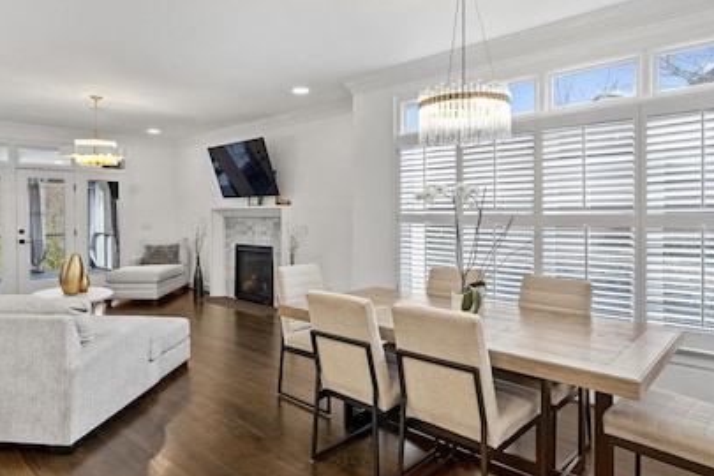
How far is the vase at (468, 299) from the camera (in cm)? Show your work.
Endpoints: (450, 299), (484, 299)
True size ≈ 17.9 cm
Apparent size = 484 − 450 = 34 px
Focal length ≈ 480 px
Depth = focal length × true size ÷ apparent size = 480 × 17.9 ÷ 34 = 252.7 cm
